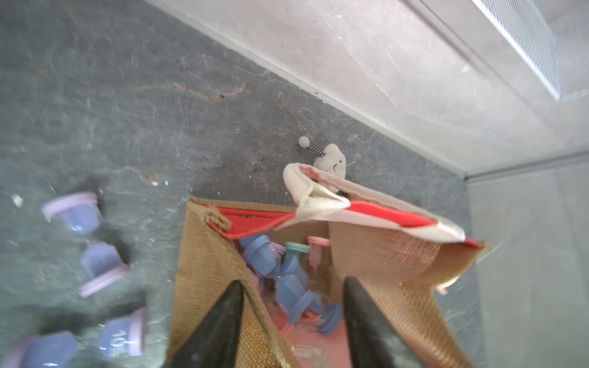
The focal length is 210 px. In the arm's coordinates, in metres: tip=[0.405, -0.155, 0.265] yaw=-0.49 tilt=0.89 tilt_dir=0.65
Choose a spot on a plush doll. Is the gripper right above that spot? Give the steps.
Plush doll: at (330, 162)
Where the gripper would land: (217, 262)
Offset right in the image ~ 0.182 m
Offset up in the image ~ 0.164 m
Image right, in the arm's axes = (cos(yaw), sin(yaw)) = (cos(-0.49), sin(-0.49)) = (0.882, -0.471)
Image up, in the arm's axes = (-sin(yaw), cos(yaw)) = (0.471, 0.882)
Move = offset right * image right + offset up * image up = 0.182 * (0.882, -0.471) + 0.164 * (0.471, 0.882) = (0.238, 0.059) m
New position = tip + move = (0.405, -0.155) + (0.238, 0.059) = (0.643, -0.096) m
Distance to move = sqrt(0.238**2 + 0.059**2) = 0.245 m
Lined up (within 0.02 m)? 0.245 >= 0.02, so no
